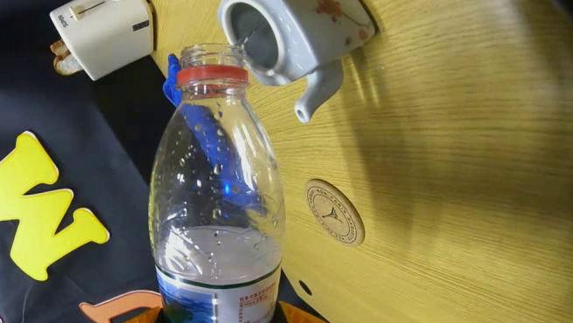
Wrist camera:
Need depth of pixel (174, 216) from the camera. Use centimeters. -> 9.4 cm.
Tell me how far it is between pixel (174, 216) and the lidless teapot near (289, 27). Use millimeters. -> 97 mm.
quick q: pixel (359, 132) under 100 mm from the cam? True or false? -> False.
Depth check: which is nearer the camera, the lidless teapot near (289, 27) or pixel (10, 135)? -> The lidless teapot near (289, 27).
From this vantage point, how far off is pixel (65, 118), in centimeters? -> 50.1 cm.
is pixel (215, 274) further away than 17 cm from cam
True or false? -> False.
